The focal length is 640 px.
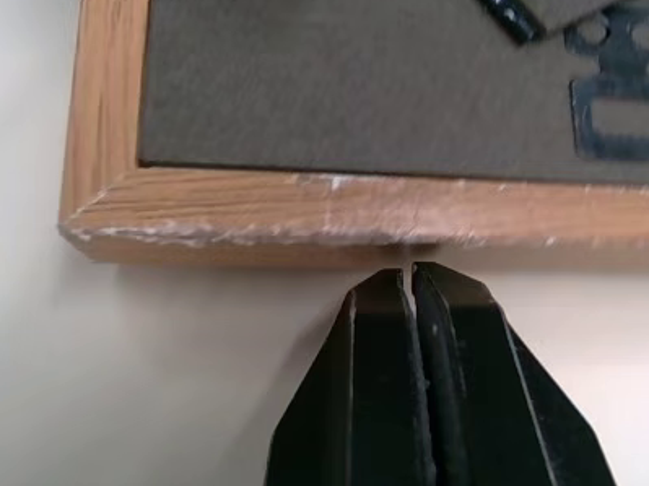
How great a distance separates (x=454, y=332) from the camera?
0.071 m

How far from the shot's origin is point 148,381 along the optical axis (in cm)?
10.2

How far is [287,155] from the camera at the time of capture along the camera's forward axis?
0.287 feet

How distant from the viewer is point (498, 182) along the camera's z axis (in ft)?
0.295

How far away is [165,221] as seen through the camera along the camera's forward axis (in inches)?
3.24

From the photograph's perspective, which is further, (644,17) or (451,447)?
(644,17)

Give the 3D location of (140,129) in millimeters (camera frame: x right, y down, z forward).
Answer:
(-24, -15, 87)

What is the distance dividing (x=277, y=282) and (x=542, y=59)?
54mm

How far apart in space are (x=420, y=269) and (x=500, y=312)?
0.014m

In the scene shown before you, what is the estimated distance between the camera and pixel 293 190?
85 mm

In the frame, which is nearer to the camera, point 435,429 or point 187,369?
point 435,429

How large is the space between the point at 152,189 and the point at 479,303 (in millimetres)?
43

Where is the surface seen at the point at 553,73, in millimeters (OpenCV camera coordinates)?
(35, -26, 96)

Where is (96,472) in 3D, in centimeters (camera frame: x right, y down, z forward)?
(-3.5, 3.5, 10.0)

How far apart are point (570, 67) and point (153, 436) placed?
0.086 m

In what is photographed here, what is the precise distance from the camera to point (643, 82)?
0.319 feet

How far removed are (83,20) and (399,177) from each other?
0.048 meters

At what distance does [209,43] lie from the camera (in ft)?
0.297

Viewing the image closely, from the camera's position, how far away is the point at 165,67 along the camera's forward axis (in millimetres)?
89

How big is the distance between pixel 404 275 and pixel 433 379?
26 millimetres
